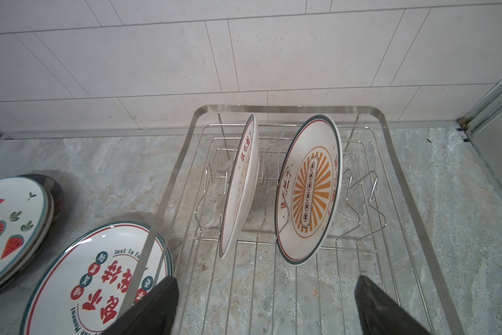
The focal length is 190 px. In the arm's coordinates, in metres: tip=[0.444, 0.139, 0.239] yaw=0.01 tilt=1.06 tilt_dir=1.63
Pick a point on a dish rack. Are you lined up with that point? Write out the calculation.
Dish rack: at (246, 293)
Where the gripper would land if lowered straight down: (271, 306)
Error right in the picture ≈ -0.038 m
Error up in the picture ≈ 0.016 m
Picture right, in the arm's axes = (cos(yaw), sin(yaw)) = (cos(0.01), sin(0.01)) = (1.000, 0.010)
Picture up, in the arm's axes = (-sin(yaw), cos(yaw)) = (-0.010, 1.000)
Move = error right × picture right + error up × picture up = -0.038 × (1.000, 0.010) + 0.016 × (-0.010, 1.000) = (-0.038, 0.016) m
Target = tip + move = (0.444, 0.139) + (-0.038, 0.016) = (0.406, 0.155) m
Length of the move = √((-0.038)² + 0.016²) = 0.041 m
Lined up (within 0.02 m)? 0.041 ≥ 0.02, so no
